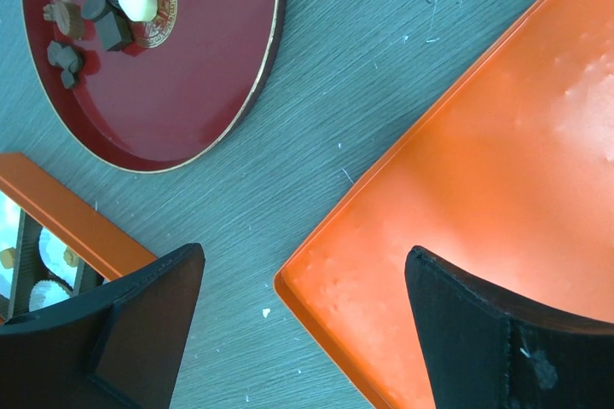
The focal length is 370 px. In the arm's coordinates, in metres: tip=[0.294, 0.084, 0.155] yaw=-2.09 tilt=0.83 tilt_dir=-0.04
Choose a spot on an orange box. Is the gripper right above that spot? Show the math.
Orange box: at (522, 183)
Spot straight below the gripper: (389, 205)
Gap right in the image: about 0.085 m
Gap up in the image: about 0.020 m
Image right, in the arm's axes = (cos(yaw), sin(yaw)) = (cos(-2.09), sin(-2.09)) = (-0.496, -0.868)
Image up, in the arm's axes = (-sin(yaw), cos(yaw)) = (0.868, -0.496)
Move = gap right * image right + gap up * image up = 0.085 * (-0.496, -0.868) + 0.020 * (0.868, -0.496) = (-0.025, -0.084) m
Goal = tip + move = (0.294, 0.084) + (-0.025, -0.084) = (0.269, 0.000) m
Length of the move = sqrt((-0.025)^2 + (-0.084)^2) = 0.088 m
Lined up (within 0.02 m)? 0.088 >= 0.02, so no
